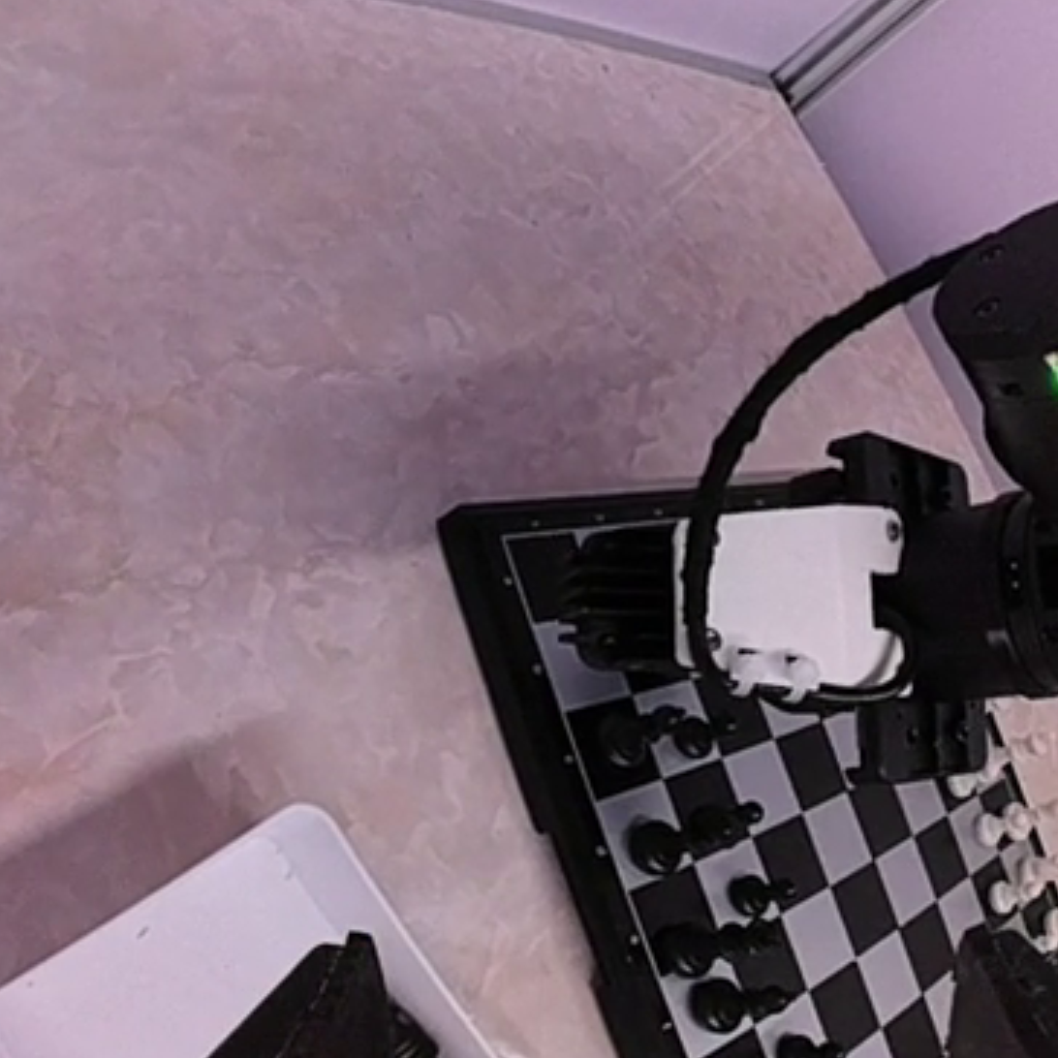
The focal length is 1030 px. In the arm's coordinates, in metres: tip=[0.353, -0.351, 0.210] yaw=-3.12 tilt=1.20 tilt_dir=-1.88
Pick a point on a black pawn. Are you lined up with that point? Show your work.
Black pawn: pixel (797, 1056)
Going straight down, the gripper lands at: (170, 1036)
Error right in the image ≈ 0.211 m
Error up in the image ≈ 0.009 m
Image right, in the arm's axes = (cos(yaw), sin(yaw)) = (cos(-3.12), sin(-3.12)) = (-1.000, -0.022)
Image up, in the arm's axes = (-sin(yaw), cos(yaw)) = (0.022, -1.000)
Move = error right × image right + error up × image up = 0.211 × (-1.000, -0.022) + 0.009 × (0.022, -1.000) = (-0.211, -0.014) m
Goal = tip + move = (0.353, -0.351) + (-0.211, -0.014) = (0.142, -0.365) m
Distance to move = √((-0.211)² + (-0.014)²) = 0.211 m
Lined up (within 0.02 m)? 0.211 ≥ 0.02, so no
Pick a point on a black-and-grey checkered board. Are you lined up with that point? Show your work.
Black-and-grey checkered board: pixel (893, 876)
Going straight down, the gripper lands at: (170, 1036)
Error right in the image ≈ 0.279 m
Error up in the image ≈ 0.087 m
Image right, in the arm's axes = (cos(yaw), sin(yaw)) = (cos(-3.12), sin(-3.12)) = (-1.000, -0.022)
Image up, in the arm's axes = (-sin(yaw), cos(yaw)) = (0.022, -1.000)
Move = error right × image right + error up × image up = 0.279 × (-1.000, -0.022) + 0.087 × (0.022, -1.000) = (-0.277, -0.093) m
Goal = tip + move = (0.353, -0.351) + (-0.277, -0.093) = (0.076, -0.444) m
Distance to move = √((-0.277)² + (-0.093)²) = 0.292 m
Lined up (within 0.02 m)? 0.292 ≥ 0.02, so no
